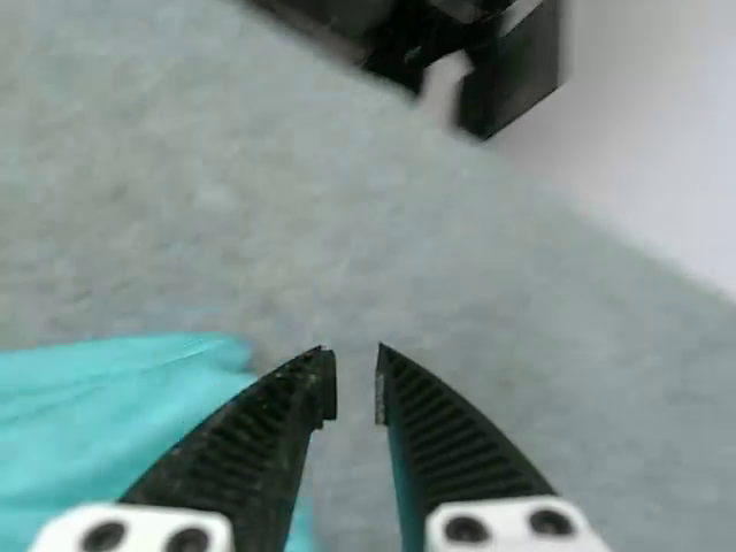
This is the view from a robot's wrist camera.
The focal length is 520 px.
[request] Find the distance between the surface at x=317, y=461 and the camera. No need to be exact.
[reply] 225 mm
[request] Which one's nearer, the surface at x=674, y=342 or the surface at x=606, y=169?
[reply] The surface at x=674, y=342
[request] If you stretched a string from the surface at x=317, y=461 straight to the surface at x=277, y=161, how long would it be? No need to be exact.
[reply] 139 mm
[request] Estimate the true distance between the surface at x=168, y=278 and the surface at x=674, y=342. No need to be exact.
[reply] 291 mm
[request] Please tell me the depth of the surface at x=377, y=478 as seen from the camera. No need to be exact.
[reply] 233 mm
